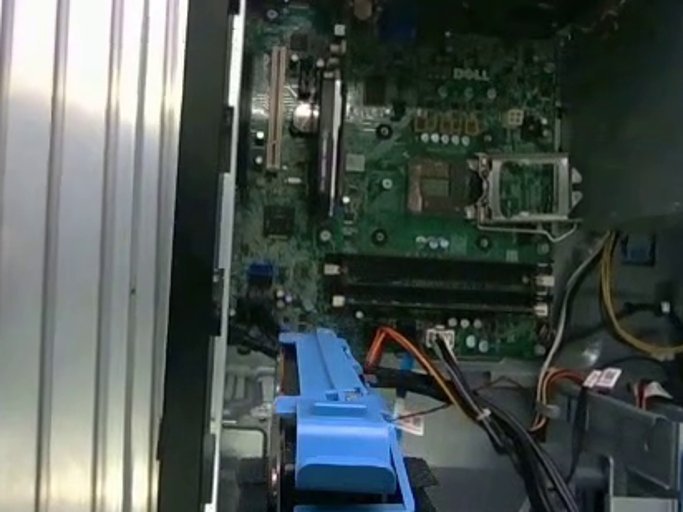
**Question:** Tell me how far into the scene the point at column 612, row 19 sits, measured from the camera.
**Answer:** ~0.425 m

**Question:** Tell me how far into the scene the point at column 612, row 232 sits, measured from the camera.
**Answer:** ~0.473 m

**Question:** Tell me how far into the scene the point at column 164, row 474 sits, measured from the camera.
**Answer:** ~0.290 m

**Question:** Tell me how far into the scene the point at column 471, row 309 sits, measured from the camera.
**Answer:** ~0.463 m

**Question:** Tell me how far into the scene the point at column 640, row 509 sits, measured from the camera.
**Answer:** ~0.334 m

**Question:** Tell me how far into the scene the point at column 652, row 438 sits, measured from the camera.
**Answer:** ~0.356 m

